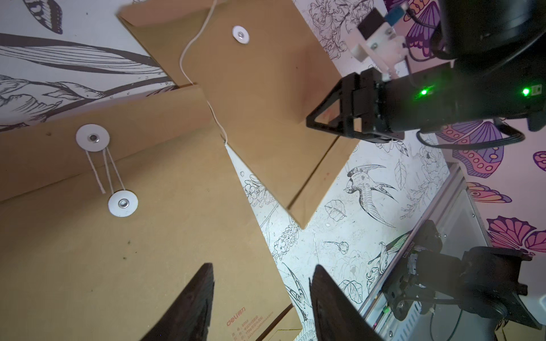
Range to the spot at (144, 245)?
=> 20.2 cm.
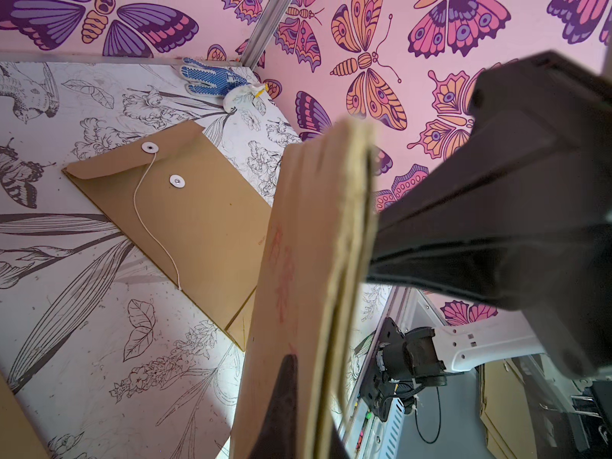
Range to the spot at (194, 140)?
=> 48.7 cm.
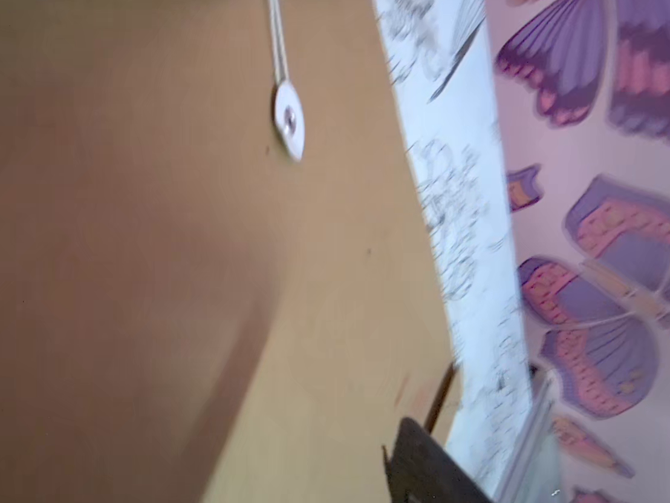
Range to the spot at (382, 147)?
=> 22.8 cm.
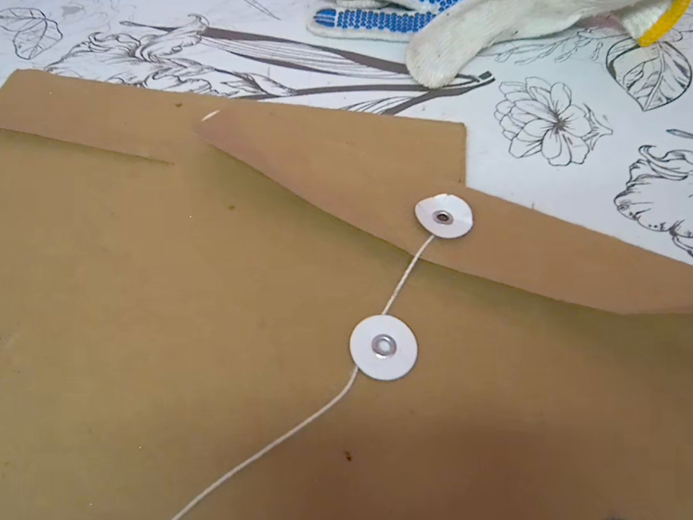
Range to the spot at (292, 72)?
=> 30.3 cm.
